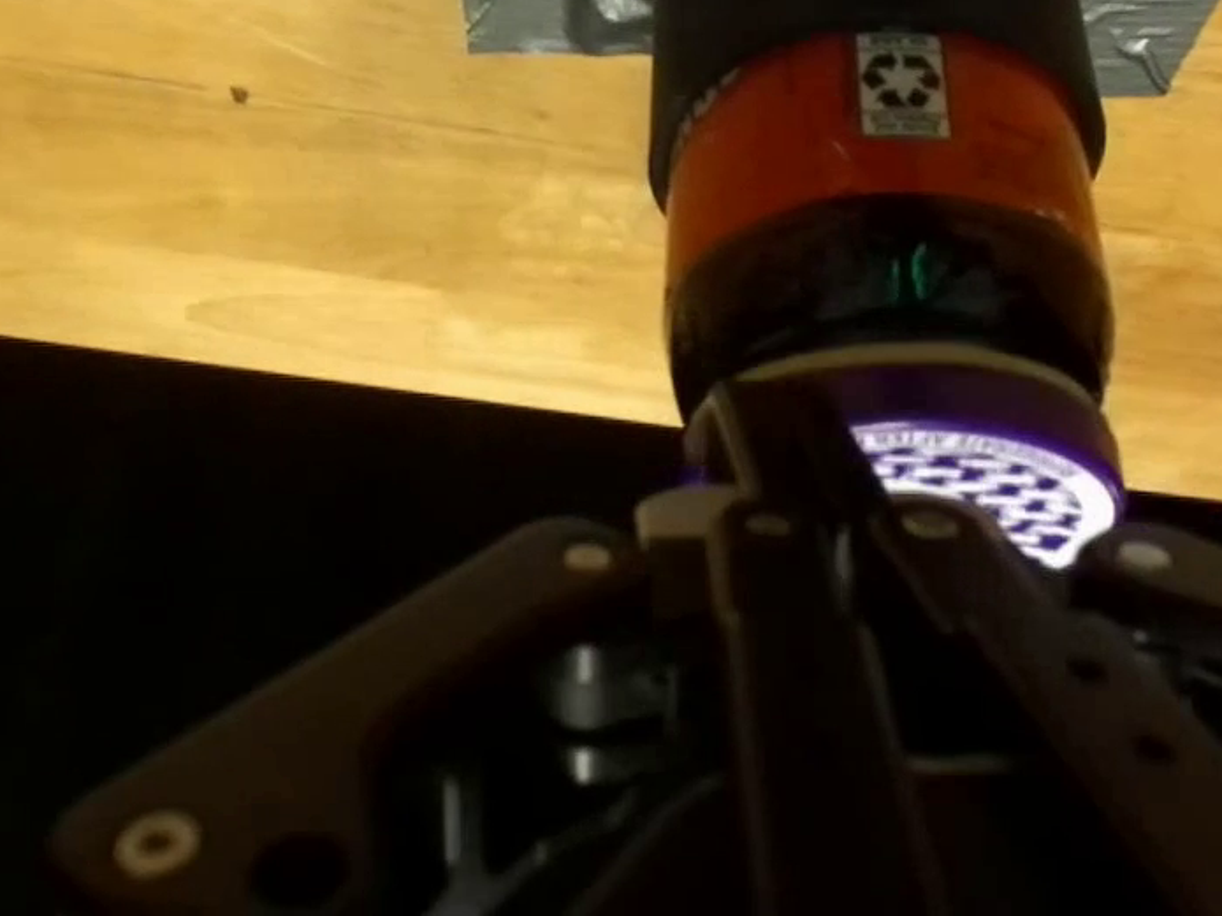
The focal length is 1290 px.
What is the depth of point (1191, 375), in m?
0.411
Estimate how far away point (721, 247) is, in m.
0.195
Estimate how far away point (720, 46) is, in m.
0.214
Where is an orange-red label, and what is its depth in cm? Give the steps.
Location: (880, 113)
Endpoints: (676, 164), (1077, 140)
Size in the image = sqrt((1077 - 676)^2 + (164 - 140)^2) = 402 px
True size ≈ 6.2 cm
Distance = focal length * true size / size in the image = 1290 * 6.2 / 402 = 19.9 cm
